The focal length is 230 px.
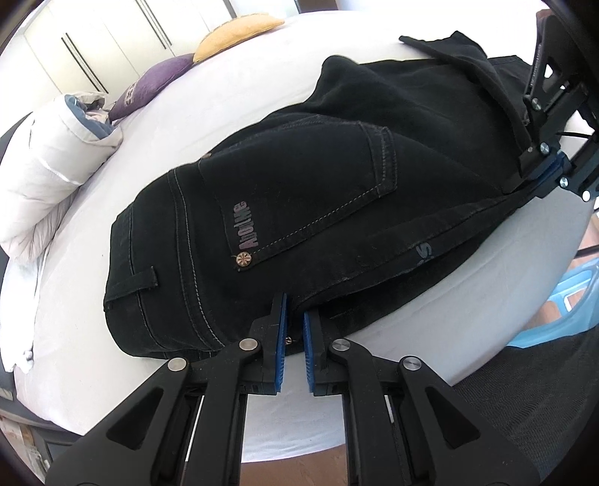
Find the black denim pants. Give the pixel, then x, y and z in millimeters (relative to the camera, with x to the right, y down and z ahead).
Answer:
(299,209), at (3, -21, 137)

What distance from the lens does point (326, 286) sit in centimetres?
11.4

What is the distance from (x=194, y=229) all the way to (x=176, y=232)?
15 mm

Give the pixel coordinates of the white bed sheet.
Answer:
(224, 123)

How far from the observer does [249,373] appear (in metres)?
0.069

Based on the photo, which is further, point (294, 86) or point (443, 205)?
point (294, 86)

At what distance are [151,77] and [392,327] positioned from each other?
1.147m

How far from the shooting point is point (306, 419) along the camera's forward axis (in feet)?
0.384

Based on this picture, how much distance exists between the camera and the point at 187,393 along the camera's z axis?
6.0cm

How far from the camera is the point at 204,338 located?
0.402ft

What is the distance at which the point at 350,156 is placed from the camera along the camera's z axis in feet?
0.431

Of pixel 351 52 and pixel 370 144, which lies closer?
pixel 370 144

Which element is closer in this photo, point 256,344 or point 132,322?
point 256,344

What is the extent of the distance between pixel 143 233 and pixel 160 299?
0.057 meters

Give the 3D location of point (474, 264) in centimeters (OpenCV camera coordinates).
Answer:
(12.8, 1.5, 12.9)

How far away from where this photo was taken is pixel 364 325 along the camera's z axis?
0.131 m

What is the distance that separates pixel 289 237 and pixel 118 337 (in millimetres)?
164

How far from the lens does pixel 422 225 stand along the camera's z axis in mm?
112

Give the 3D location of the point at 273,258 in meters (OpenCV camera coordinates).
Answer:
(-0.013, 0.008, 0.135)

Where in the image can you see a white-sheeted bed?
(261,89)
